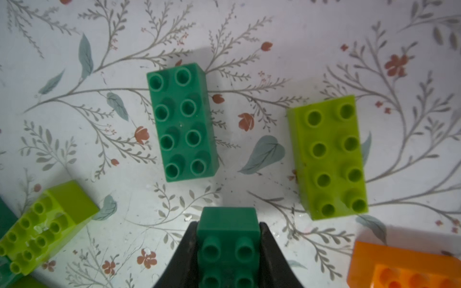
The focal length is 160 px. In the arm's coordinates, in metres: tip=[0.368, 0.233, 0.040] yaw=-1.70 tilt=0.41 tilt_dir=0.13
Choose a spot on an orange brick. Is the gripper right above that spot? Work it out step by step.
Orange brick: at (404, 267)
Spot straight below the gripper: (229, 232)
Offset right in the picture ≈ 0.103 m
Offset up in the picture ≈ -0.019 m
Picture right, in the arm's axes = (cos(yaw), sin(yaw)) = (cos(-1.70), sin(-1.70)) = (-0.129, -0.992)
Picture up, in the arm's axes = (-sin(yaw), cos(yaw)) = (0.992, -0.129)
Move = offset right * picture right + offset up * picture up = 0.103 * (-0.129, -0.992) + (-0.019) * (0.992, -0.129) = (-0.032, -0.100) m
New position = tip + move = (0.368, 0.233) + (-0.032, -0.100) = (0.336, 0.133) m
Length of the move = sqrt((-0.032)^2 + (-0.100)^2) = 0.105 m
Lined up (within 0.02 m)? 0.105 >= 0.02, so no
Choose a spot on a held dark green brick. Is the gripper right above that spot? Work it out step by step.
Held dark green brick: at (228, 249)
Spot straight below the gripper: (229, 232)
Offset right in the picture ≈ 0.002 m
Offset up in the picture ≈ 0.002 m
Picture right, in the arm's axes = (cos(yaw), sin(yaw)) = (cos(-1.70), sin(-1.70)) = (-0.129, -0.992)
Picture up, in the arm's axes = (-sin(yaw), cos(yaw)) = (0.992, -0.129)
Move = offset right * picture right + offset up * picture up = 0.002 * (-0.129, -0.992) + 0.002 * (0.992, -0.129) = (0.002, -0.002) m
New position = tip + move = (0.368, 0.233) + (0.002, -0.002) = (0.370, 0.231) m
Length of the move = sqrt(0.002^2 + (-0.002)^2) = 0.003 m
Lined up (within 0.02 m)? 0.003 < 0.02, so yes
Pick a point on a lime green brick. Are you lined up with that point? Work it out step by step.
Lime green brick: at (326, 156)
Spot straight below the gripper: (229, 232)
Offset right in the picture ≈ 0.054 m
Offset up in the picture ≈ 0.043 m
Picture right, in the arm's axes = (cos(yaw), sin(yaw)) = (cos(-1.70), sin(-1.70)) = (-0.129, -0.992)
Picture up, in the arm's axes = (-sin(yaw), cos(yaw)) = (0.992, -0.129)
Move = offset right * picture right + offset up * picture up = 0.054 * (-0.129, -0.992) + 0.043 * (0.992, -0.129) = (0.036, -0.059) m
New position = tip + move = (0.368, 0.233) + (0.036, -0.059) = (0.404, 0.174) m
Length of the move = sqrt(0.036^2 + (-0.059)^2) = 0.069 m
Lined up (within 0.02 m)? 0.069 >= 0.02, so no
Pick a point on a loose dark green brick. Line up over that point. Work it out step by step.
Loose dark green brick: at (182, 122)
Spot straight below the gripper: (229, 232)
Offset right in the picture ≈ -0.029 m
Offset up in the picture ≈ 0.061 m
Picture right, in the arm's axes = (cos(yaw), sin(yaw)) = (cos(-1.70), sin(-1.70)) = (-0.129, -0.992)
Picture up, in the arm's axes = (-sin(yaw), cos(yaw)) = (0.992, -0.129)
Move = offset right * picture right + offset up * picture up = -0.029 * (-0.129, -0.992) + 0.061 * (0.992, -0.129) = (0.064, 0.021) m
New position = tip + move = (0.368, 0.233) + (0.064, 0.021) = (0.432, 0.254) m
Length of the move = sqrt(0.064^2 + 0.021^2) = 0.067 m
Lined up before the move (within 0.02 m)? 0.067 >= 0.02, so no
